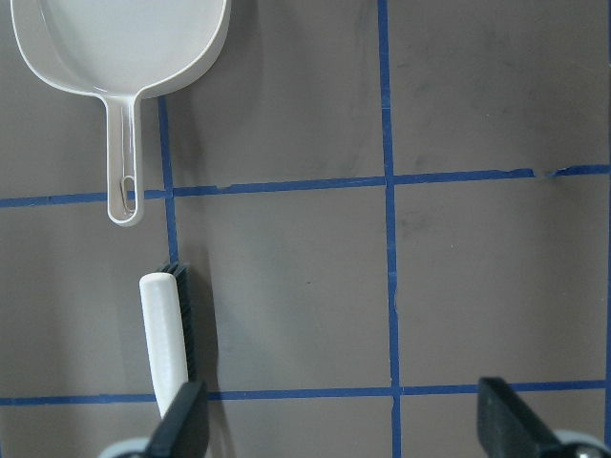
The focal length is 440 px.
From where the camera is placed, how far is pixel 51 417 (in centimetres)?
52.8

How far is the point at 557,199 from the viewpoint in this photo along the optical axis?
468 mm

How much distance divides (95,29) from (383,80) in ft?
1.02

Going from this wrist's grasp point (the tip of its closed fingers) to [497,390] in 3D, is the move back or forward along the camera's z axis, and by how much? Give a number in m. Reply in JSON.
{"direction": "back", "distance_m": 0.026}

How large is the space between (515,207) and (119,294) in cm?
45.0

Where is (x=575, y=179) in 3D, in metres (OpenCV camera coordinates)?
(0.279, -0.049, 0.465)

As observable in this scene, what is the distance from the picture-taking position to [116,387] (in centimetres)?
51.9

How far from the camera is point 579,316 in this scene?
0.48 metres

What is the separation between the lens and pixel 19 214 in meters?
0.50

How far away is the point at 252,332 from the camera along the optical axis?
502 mm

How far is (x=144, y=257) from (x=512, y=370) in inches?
16.98

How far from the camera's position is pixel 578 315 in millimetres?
479

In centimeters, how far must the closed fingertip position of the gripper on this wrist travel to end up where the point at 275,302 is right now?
34.2

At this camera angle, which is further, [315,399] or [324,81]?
[315,399]

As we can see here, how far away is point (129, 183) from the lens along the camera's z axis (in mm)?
488

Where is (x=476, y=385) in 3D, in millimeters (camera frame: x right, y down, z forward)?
(185, 178, 494)

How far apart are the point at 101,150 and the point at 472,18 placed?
16.58 inches

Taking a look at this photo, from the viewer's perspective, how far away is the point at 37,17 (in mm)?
464

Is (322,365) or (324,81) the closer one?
(324,81)

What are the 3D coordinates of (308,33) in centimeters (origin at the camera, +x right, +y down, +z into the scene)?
(-0.3, -20.3, 46.5)

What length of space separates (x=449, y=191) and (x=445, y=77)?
4.68 inches

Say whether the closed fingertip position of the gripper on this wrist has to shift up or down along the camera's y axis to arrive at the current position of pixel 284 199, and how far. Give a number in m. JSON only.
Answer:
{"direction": "up", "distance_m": 0.089}

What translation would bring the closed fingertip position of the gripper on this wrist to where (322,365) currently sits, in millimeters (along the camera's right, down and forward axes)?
(2, 99, 342)

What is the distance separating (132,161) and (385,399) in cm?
37.7
